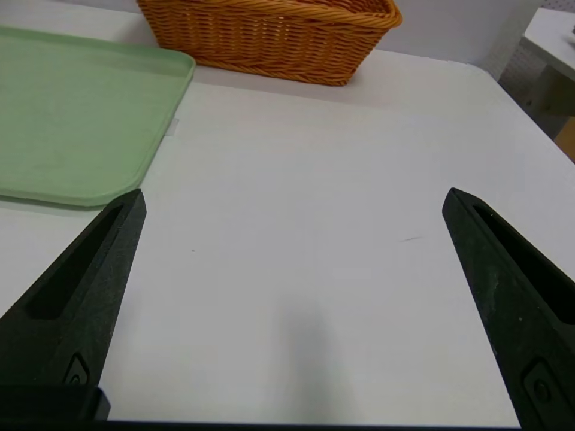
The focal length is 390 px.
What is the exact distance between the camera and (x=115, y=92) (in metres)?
0.353

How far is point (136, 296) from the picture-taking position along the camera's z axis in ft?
0.670

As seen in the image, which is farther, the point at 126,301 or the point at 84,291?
the point at 126,301

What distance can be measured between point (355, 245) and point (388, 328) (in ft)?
0.205

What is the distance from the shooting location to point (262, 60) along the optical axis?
1.416ft

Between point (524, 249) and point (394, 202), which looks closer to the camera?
point (524, 249)

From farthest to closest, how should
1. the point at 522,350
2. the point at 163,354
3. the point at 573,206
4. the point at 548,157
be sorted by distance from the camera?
the point at 548,157 > the point at 573,206 > the point at 163,354 > the point at 522,350

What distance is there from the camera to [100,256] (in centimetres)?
8.5

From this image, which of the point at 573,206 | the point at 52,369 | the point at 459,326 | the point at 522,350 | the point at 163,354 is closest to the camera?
the point at 52,369

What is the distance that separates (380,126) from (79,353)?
1.211 ft

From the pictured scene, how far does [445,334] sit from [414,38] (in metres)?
0.496

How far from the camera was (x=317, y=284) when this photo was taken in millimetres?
234

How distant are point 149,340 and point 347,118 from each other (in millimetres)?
295

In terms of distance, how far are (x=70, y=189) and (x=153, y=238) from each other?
0.072 metres

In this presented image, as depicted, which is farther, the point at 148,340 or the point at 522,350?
the point at 148,340

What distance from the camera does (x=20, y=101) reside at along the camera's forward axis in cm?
31.6

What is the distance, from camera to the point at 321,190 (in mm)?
302

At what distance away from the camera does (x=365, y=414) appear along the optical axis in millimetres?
182

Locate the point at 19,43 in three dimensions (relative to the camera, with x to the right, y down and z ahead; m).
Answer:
(-0.287, -0.184, 0.393)

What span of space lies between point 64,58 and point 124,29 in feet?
0.429

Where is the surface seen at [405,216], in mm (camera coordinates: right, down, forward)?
(87, 1, 296)

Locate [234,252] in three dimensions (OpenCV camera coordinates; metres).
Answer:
(-0.033, 0.023, 0.239)

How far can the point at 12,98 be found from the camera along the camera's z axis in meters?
0.317
